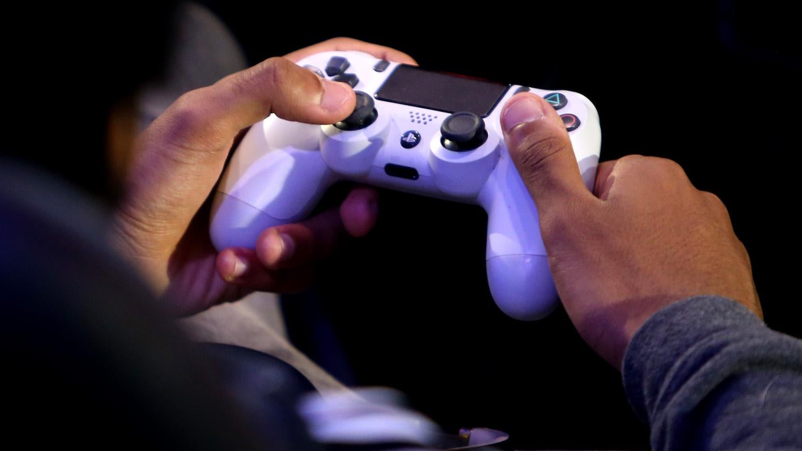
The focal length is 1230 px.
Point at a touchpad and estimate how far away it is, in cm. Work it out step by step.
Pixel: (440, 91)
Edge pixels: (383, 85), (500, 97)
Size in pixels = √((500 − 383)² + (97 − 85)²) = 118 px
Physical size ≈ 5.3 cm
Distance = focal length × physical size / size in pixels = 1230 × 5.3 / 118 = 55.2 cm
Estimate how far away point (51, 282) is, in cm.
26.9
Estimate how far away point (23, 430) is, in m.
0.269
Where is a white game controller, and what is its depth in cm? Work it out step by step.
Pixel: (406, 159)
Edge pixels: (237, 150), (591, 182)
Size in pixels = √((591 − 237)² + (182 − 150)²) = 355 px
Physical size ≈ 15.7 cm
Distance = focal length × physical size / size in pixels = 1230 × 15.7 / 355 = 54.4 cm
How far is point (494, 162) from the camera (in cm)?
52.0
